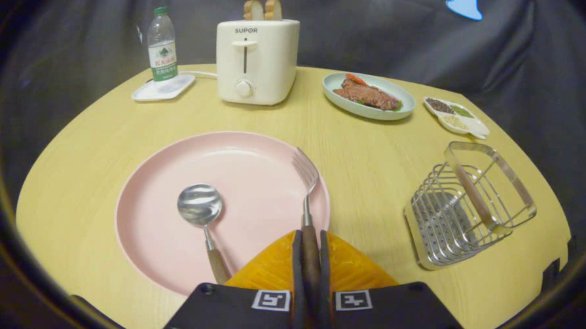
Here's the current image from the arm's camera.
Give the pixel coordinates of a pink plate. -> column 232, row 167
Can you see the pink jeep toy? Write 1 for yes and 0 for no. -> 0
What depth does the camera see the table near column 363, row 140 at? -> 31.7 cm.
I want to know how far the point at column 220, row 98 is from the camera. -> 37.7 cm.
From where this photo was taken, how far away is the point at column 356, row 20? -> 53.9 cm.
